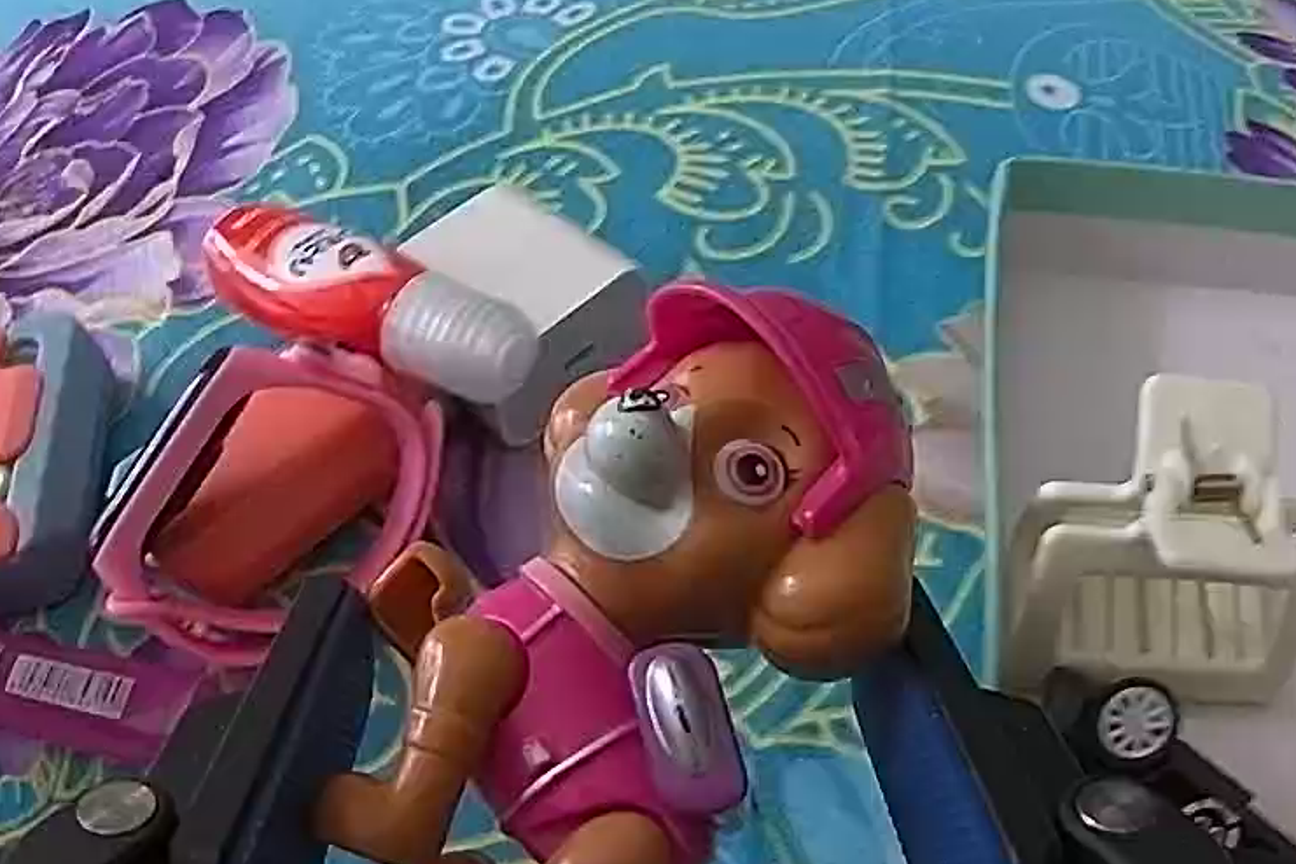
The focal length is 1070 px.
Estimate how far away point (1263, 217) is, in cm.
20.3
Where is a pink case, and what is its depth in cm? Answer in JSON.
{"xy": [259, 506], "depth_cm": 18.6}
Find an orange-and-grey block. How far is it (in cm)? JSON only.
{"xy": [4, 478], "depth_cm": 19.1}
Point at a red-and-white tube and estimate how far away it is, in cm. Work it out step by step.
Position in the image: (371, 294)
Edge pixels: (352, 348), (389, 248)
Size in pixels = sqrt((389 - 352)^2 + (348 - 248)^2) = 107 px
True size: about 2.0 cm
Depth = focal length * true size / size in pixels = 1070 * 2.0 / 107 = 20.0 cm
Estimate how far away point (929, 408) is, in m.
0.207
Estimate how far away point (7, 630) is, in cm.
18.6
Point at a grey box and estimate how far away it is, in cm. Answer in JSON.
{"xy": [544, 287], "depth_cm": 20.8}
